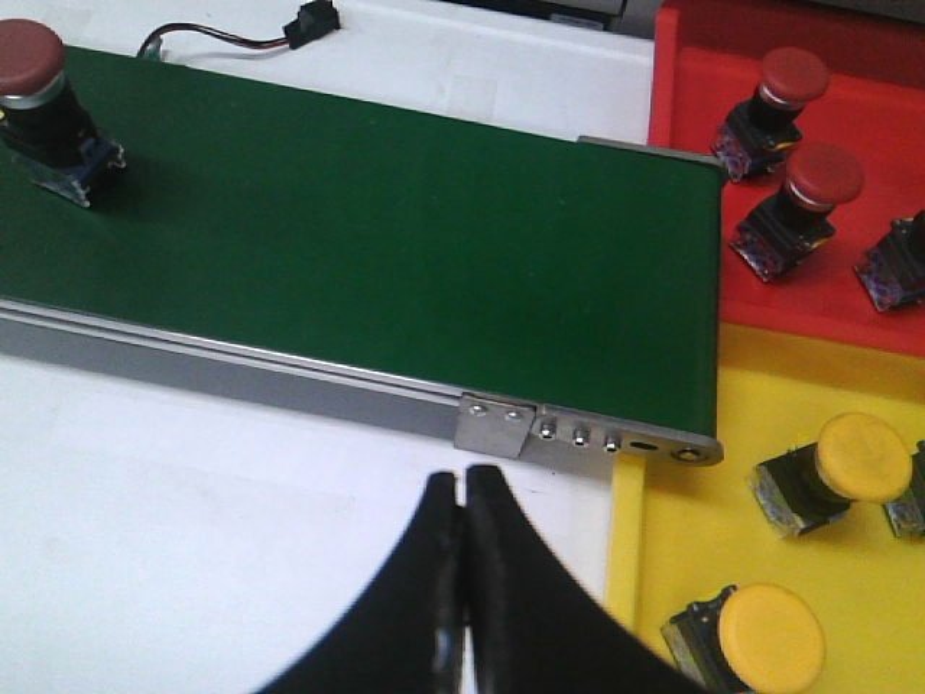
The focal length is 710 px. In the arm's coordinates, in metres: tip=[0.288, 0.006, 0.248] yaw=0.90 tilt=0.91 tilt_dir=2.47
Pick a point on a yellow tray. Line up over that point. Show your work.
Yellow tray: at (691, 535)
Going straight down, the gripper lands at: (473, 677)
Offset right in the picture ≈ 0.108 m
Offset up in the picture ≈ 0.058 m
Picture right, in the arm's axes = (cos(yaw), sin(yaw)) = (cos(0.90), sin(0.90)) = (0.622, 0.783)
Picture up, in the arm's axes = (-sin(yaw), cos(yaw)) = (-0.783, 0.622)
Move = offset right * picture right + offset up * picture up = 0.108 * (0.622, 0.783) + 0.058 * (-0.783, 0.622) = (0.022, 0.121) m
New position = tip + move = (0.288, 0.006) + (0.022, 0.121) = (0.310, 0.127) m
Length of the move = sqrt(0.022^2 + 0.121^2) = 0.123 m
Lined up before moving (within 0.02 m)? 0.123 >= 0.02, so no
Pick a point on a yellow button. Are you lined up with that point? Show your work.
Yellow button: at (772, 639)
Going straight down, the gripper lands at: (473, 677)
Offset right in the picture ≈ 0.108 m
Offset up in the picture ≈ 0.002 m
Picture right, in the arm's axes = (cos(yaw), sin(yaw)) = (cos(0.90), sin(0.90)) = (0.622, 0.783)
Picture up, in the arm's axes = (-sin(yaw), cos(yaw)) = (-0.783, 0.622)
Move = offset right * picture right + offset up * picture up = 0.108 * (0.622, 0.783) + 0.002 * (-0.783, 0.622) = (0.066, 0.086) m
New position = tip + move = (0.288, 0.006) + (0.066, 0.086) = (0.354, 0.092) m
Length of the move = sqrt(0.066^2 + 0.086^2) = 0.108 m
Lined up (within 0.02 m)? 0.108 >= 0.02, so no
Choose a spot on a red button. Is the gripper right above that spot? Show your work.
Red button: at (795, 75)
Going straight down, the gripper lands at: (473, 677)
Offset right in the picture ≈ 0.186 m
Offset up in the picture ≈ 0.282 m
Picture right, in the arm's axes = (cos(yaw), sin(yaw)) = (cos(0.90), sin(0.90)) = (0.622, 0.783)
Picture up, in the arm's axes = (-sin(yaw), cos(yaw)) = (-0.783, 0.622)
Move = offset right * picture right + offset up * picture up = 0.186 * (0.622, 0.783) + 0.282 * (-0.783, 0.622) = (-0.105, 0.321) m
New position = tip + move = (0.288, 0.006) + (-0.105, 0.321) = (0.183, 0.327) m
Length of the move = sqrt((-0.105)^2 + 0.321^2) = 0.338 m
Lined up (within 0.02 m)? 0.338 >= 0.02, so no
